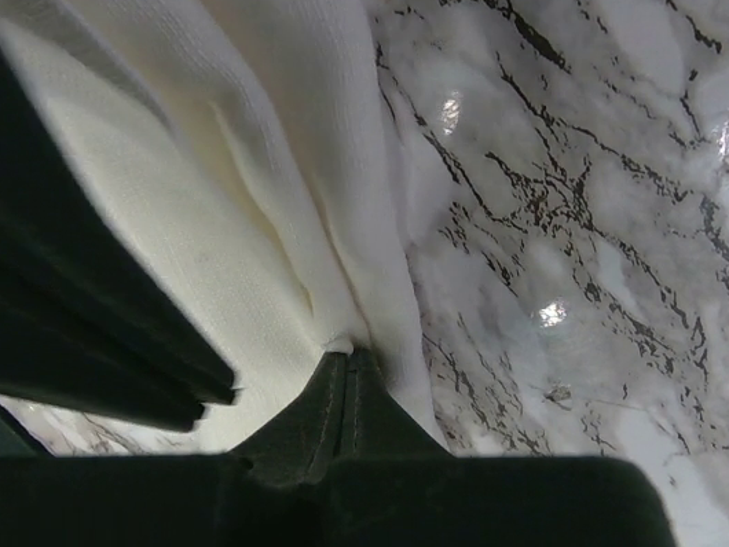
Which sits closer to the camera, the spot at (696, 68) or the spot at (187, 235), in this frame? Answer: spot at (696, 68)
Estimate depth: the spot at (726, 315). Answer in m. Answer: 0.110
Quick one: depth of the spot at (213, 249) (m)? Answer: 0.139
How far does the camera sit from the spot at (590, 118) (m)? Answer: 0.100
Can you tell how far the spot at (348, 439) is from the camera (m)? Answer: 0.085
what's the real distance the spot at (590, 118) to the spot at (696, 68)
Answer in m. Answer: 0.018
What is the depth value of the spot at (253, 459) (m)? Answer: 0.075
